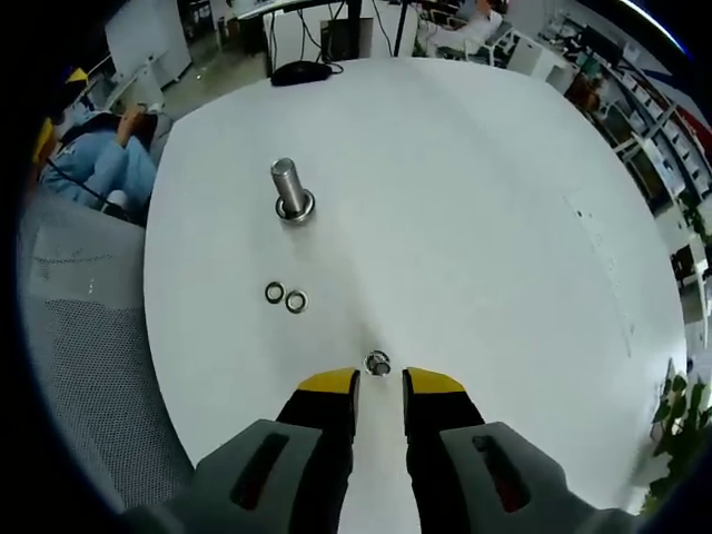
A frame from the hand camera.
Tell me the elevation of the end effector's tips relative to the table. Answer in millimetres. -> 52 mm
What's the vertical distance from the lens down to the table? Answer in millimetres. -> 190 mm
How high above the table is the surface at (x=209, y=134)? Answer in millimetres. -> 0 mm
